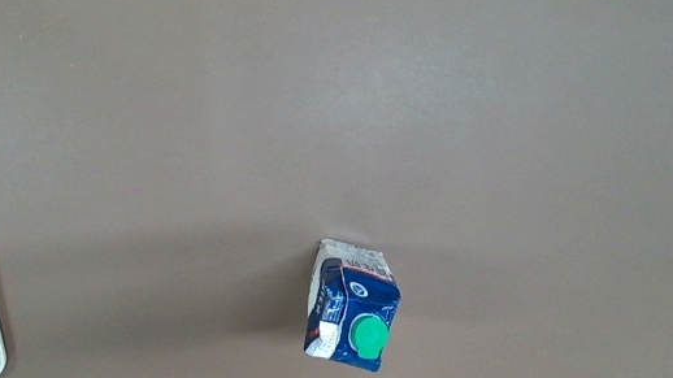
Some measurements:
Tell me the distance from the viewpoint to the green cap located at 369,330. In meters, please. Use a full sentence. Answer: Along the camera's viewing axis, the green cap located at 369,330 is 0.417 m out.
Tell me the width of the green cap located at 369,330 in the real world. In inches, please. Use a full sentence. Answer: The estimated width of the green cap located at 369,330 is 1.3 in.
